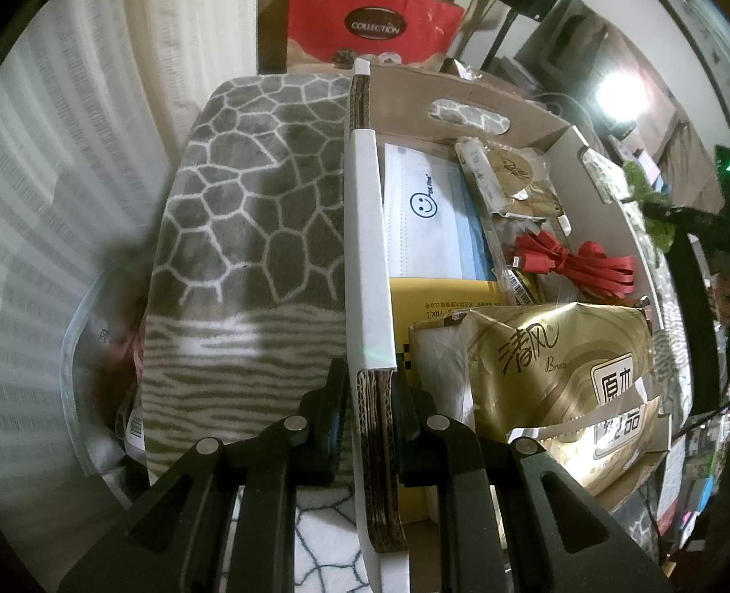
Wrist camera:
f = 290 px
(1) The spot at pixel <386, 300> from the yellow carton at pixel <443, 293>, distance?
A) 71 millimeters
B) 46 millimeters
Solution: A
(2) The spot at pixel <211, 428> from the gold tissue pack at pixel <556, 359>, distance?
A) 38 millimeters
B) 159 millimeters
C) 78 millimeters
D) 325 millimeters
Solution: B
(3) The spot at pixel <206, 257> from the spot at pixel <340, 117>, distance?
A) 79 millimeters
B) 152 millimeters
Solution: B
(4) The spot at pixel <380, 120> from the spot at pixel <387, 114>, distance?
Solution: 7 millimeters
(5) Could you figure out which of the yellow carton at pixel <443, 293> and the gold tissue pack at pixel <556, 359> is farther away?
A) the gold tissue pack
B) the yellow carton
Solution: B
